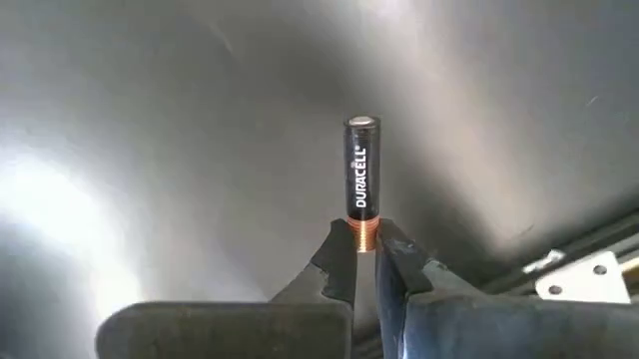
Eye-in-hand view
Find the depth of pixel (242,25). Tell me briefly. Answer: Pixel (242,25) sits 6.6 inches from the camera.
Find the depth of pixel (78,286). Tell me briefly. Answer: Pixel (78,286) sits 9.4 inches from the camera.
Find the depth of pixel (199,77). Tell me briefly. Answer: Pixel (199,77) sits 7.0 inches from the camera.
